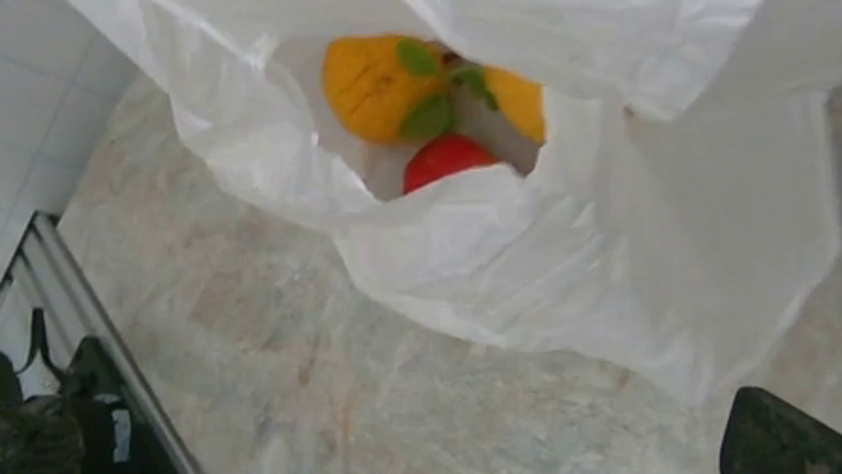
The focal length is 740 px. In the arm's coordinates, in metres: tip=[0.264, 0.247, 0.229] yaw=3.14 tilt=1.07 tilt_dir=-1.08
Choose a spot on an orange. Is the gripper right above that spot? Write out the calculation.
Orange: at (371, 91)
Spot straight below the gripper: (831, 469)
Gap right in the image ≈ -0.160 m
Gap up in the image ≈ 0.183 m
Image right, in the arm's axes = (cos(yaw), sin(yaw)) = (cos(3.14), sin(3.14)) = (-1.000, 0.002)
Image up, in the arm's axes = (-sin(yaw), cos(yaw)) = (-0.002, -1.000)
Move = gap right × image right + gap up × image up = -0.160 × (-1.000, 0.002) + 0.183 × (-0.002, -1.000) = (0.160, -0.183) m
New position = tip + move = (0.264, 0.247) + (0.160, -0.183) = (0.424, 0.064) m
Length of the move = √(0.160² + (-0.183)²) = 0.243 m
Lined up (within 0.02 m)? 0.243 ≥ 0.02, so no
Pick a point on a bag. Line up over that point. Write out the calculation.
Bag: at (547, 254)
Spot straight below the gripper: (831, 469)
Gap right in the image ≈ -0.009 m
Gap up in the image ≈ 0.039 m
Image right, in the arm's axes = (cos(yaw), sin(yaw)) = (cos(3.14), sin(3.14)) = (-1.000, 0.002)
Image up, in the arm's axes = (-sin(yaw), cos(yaw)) = (-0.002, -1.000)
Move = gap right × image right + gap up × image up = -0.009 × (-1.000, 0.002) + 0.039 × (-0.002, -1.000) = (0.009, -0.039) m
New position = tip + move = (0.264, 0.247) + (0.009, -0.039) = (0.273, 0.208) m
Length of the move = √(0.009² + (-0.039)²) = 0.040 m
Lined up before moving (within 0.02 m)? 0.040 ≥ 0.02, so no
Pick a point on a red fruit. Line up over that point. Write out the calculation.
Red fruit: at (450, 153)
Spot straight below the gripper: (831, 469)
Gap right in the image ≈ -0.136 m
Gap up in the image ≈ 0.152 m
Image right, in the arm's axes = (cos(yaw), sin(yaw)) = (cos(3.14), sin(3.14)) = (-1.000, 0.002)
Image up, in the arm's axes = (-sin(yaw), cos(yaw)) = (-0.002, -1.000)
Move = gap right × image right + gap up × image up = -0.136 × (-1.000, 0.002) + 0.152 × (-0.002, -1.000) = (0.136, -0.152) m
New position = tip + move = (0.264, 0.247) + (0.136, -0.152) = (0.400, 0.095) m
Length of the move = √(0.136² + (-0.152)²) = 0.204 m
Lined up before moving (within 0.02 m)? 0.204 ≥ 0.02, so no
